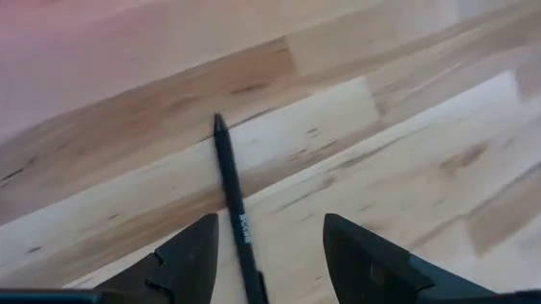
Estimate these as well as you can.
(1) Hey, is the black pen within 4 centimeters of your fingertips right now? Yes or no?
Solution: no
